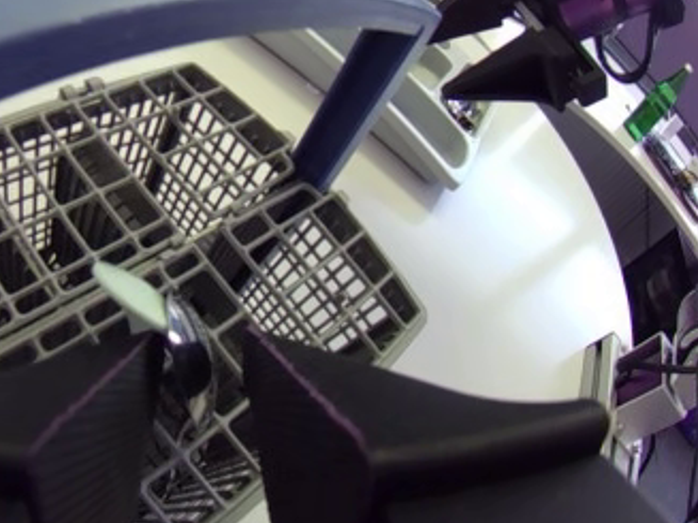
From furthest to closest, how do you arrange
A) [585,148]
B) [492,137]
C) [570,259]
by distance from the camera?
[585,148], [492,137], [570,259]

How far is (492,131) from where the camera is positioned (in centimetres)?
61.2

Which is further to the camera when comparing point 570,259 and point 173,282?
point 570,259

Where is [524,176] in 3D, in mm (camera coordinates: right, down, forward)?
(232, -102, 595)

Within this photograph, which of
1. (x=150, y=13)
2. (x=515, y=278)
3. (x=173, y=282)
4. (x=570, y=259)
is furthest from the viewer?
(x=570, y=259)

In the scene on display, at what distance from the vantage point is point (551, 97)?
285 millimetres

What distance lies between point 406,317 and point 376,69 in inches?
3.63

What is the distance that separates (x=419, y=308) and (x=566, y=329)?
1.172 feet

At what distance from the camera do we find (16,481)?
33 millimetres

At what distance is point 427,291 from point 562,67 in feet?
0.64

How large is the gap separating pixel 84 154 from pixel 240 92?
25.9 cm

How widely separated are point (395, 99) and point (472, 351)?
0.26m

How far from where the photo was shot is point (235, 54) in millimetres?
413

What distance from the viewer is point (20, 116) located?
133 millimetres

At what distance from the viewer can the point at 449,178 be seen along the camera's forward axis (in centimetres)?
42.4

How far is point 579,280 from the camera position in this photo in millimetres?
542

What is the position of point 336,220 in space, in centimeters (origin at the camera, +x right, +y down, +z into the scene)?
(-0.5, -1.6, 19.1)

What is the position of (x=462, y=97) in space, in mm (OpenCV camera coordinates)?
(78, -102, 297)

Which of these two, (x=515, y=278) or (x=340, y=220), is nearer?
(x=340, y=220)

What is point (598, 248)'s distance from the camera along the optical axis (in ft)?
2.06

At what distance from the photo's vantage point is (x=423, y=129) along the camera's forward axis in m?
0.49

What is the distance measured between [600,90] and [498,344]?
0.725ft

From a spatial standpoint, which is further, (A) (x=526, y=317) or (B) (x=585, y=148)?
(B) (x=585, y=148)
